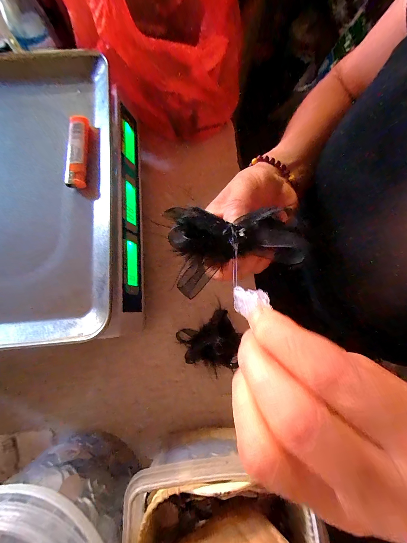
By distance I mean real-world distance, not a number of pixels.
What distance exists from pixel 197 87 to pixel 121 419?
457 millimetres

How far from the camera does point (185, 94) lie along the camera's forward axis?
31.3 centimetres

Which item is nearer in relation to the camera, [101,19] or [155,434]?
[101,19]

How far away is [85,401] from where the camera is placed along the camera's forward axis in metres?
0.303

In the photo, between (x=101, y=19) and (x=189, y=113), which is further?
(x=189, y=113)

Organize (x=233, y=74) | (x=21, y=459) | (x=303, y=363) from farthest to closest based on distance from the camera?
1. (x=233, y=74)
2. (x=21, y=459)
3. (x=303, y=363)

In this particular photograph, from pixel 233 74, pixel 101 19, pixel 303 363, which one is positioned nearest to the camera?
pixel 303 363

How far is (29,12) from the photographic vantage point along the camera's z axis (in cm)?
37.3

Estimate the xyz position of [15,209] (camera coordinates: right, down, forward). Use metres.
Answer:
(-0.313, -0.102, 0.371)

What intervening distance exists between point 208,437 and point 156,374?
0.101 m

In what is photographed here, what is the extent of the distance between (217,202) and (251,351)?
13.7cm

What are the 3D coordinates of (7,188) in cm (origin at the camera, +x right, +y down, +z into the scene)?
(-30.2, -12.8, 34.4)

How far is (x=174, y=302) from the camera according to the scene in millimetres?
328

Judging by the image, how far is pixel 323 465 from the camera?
0.067 m

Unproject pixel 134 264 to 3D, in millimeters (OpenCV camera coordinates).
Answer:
(-89, -9, 290)

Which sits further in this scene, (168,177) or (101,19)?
(168,177)

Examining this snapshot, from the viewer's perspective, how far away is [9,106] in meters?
0.267

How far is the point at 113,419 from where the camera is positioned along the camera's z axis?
29.5 centimetres

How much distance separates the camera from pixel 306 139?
23.8 centimetres

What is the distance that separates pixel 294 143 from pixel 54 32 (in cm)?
50.8

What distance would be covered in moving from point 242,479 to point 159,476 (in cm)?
6.8

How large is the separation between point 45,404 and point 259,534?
0.287 m

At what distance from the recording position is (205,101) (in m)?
0.333
